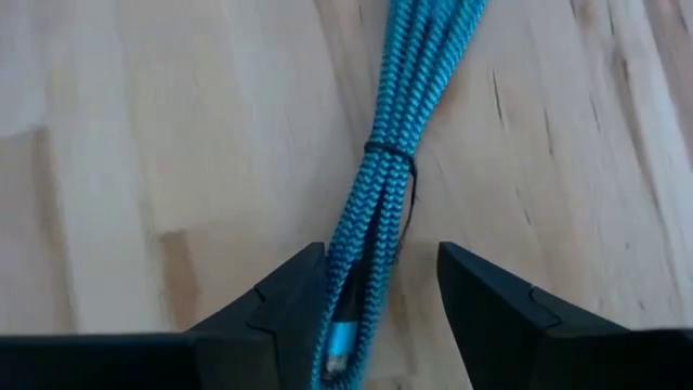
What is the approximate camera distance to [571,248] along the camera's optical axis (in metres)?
0.106

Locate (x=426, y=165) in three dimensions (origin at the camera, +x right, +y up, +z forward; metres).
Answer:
(0.024, 0.010, 0.115)

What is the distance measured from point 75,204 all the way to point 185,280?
0.061 meters

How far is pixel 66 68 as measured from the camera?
0.149 meters

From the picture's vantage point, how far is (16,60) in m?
0.155

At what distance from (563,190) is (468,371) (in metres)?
0.061

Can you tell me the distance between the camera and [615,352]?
0.043 metres

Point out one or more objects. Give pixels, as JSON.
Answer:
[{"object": "blue braided cable", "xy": [381, 206]}]

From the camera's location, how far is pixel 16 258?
0.496ft

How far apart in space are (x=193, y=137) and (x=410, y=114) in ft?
0.274

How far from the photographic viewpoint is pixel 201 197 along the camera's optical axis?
0.436 ft

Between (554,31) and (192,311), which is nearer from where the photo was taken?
(554,31)

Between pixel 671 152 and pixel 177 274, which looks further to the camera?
pixel 177 274

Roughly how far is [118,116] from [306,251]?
10.6 centimetres

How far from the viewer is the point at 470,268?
0.084 m

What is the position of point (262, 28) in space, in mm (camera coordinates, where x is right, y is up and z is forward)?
(-34, 62, 130)

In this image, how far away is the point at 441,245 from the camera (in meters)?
0.103
